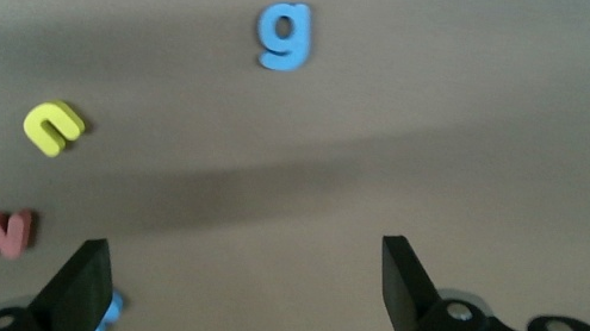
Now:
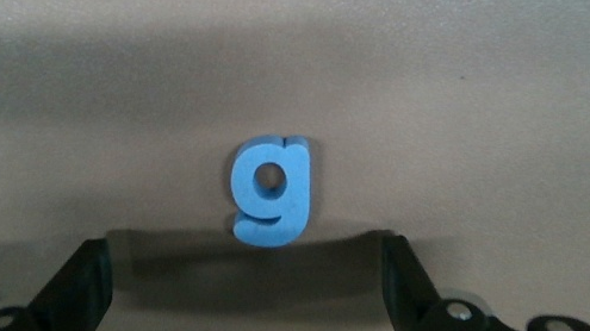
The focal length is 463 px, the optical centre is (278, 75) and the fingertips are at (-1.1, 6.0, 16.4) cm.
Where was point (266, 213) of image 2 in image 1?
[282, 48]
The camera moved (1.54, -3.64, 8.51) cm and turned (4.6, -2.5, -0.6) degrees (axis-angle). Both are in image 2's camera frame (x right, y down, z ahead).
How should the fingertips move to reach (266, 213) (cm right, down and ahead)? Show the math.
In image 1: (282, 48)
Lens distortion: small
Corrected for the turn = (282, 48) rotated by (-4.6, 2.5, 0.6) degrees = (302, 85)
Shift in y = 85 - 213 = -128 px
Pixels from centre = 85 - 75 = 10 px
Depth = (focal length · move down - pixels from centre · move ahead) / shift = (463 · (-3.64) - 10 · 8.51) / (-128) = (-1685.32 - 85.1) / (-128) = -1770.42 / (-128) = 13.8 cm
Right of the camera = (x - centre x) · depth / focal length = (266 - 278) · 13.8 / 463 = -0.4 cm
Down from the camera = (y - centre y) · depth / focal length = (213 - 75) · 13.8 / 463 = 4.1 cm
Offset = (right, down, depth) - fingertips = (-0.4, 4.1, 13.8) - (-1.1, 6.0, 16.4) = (0.7, -1.9, -2.6) cm
Would closing now pinch that exact spot? no
